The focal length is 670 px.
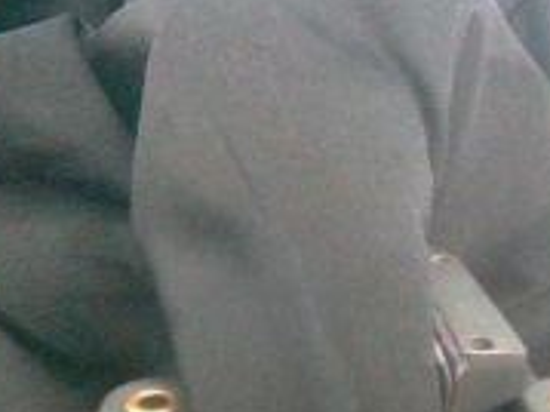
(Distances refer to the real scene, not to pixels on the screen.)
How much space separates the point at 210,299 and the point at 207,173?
0.048 ft

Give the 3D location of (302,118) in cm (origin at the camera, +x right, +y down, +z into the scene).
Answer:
(0.3, -1.0, 7.9)

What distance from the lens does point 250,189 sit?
0.244 ft

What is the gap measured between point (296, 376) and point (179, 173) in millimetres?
27

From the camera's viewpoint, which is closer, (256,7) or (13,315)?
(256,7)

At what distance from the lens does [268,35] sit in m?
0.08

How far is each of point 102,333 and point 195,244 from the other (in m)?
0.06

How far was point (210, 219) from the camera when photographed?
2.92 inches

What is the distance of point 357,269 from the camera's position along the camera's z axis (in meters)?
0.07

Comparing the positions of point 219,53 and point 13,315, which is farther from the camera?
point 13,315

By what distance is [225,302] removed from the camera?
0.233 ft

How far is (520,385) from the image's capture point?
7.6cm

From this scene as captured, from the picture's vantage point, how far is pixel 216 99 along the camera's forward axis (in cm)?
8.0

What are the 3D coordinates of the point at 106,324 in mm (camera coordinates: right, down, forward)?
(-32, 22, 124)

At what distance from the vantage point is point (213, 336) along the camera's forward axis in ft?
0.23

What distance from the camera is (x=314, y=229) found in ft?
0.24

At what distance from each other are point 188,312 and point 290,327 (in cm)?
1.1

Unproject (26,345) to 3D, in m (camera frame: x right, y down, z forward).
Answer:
(-0.048, 0.027, 0.124)

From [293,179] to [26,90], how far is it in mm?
95

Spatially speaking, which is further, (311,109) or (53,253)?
(53,253)
